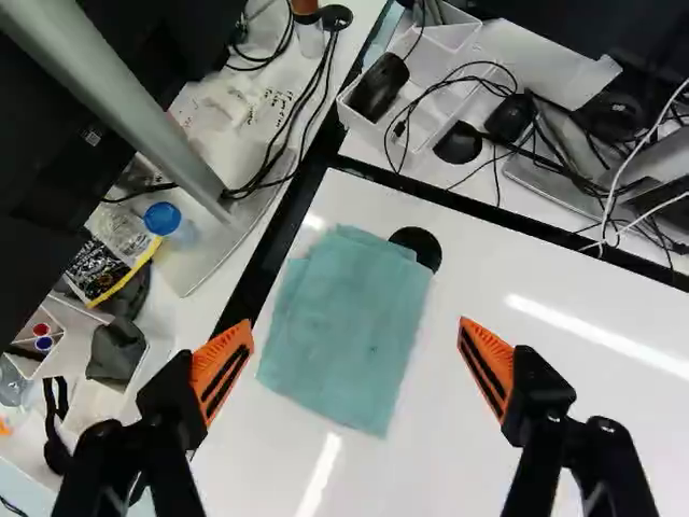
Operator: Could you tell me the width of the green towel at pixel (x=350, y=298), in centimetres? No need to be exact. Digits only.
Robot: 20
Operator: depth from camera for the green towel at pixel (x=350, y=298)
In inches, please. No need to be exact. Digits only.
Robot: 14
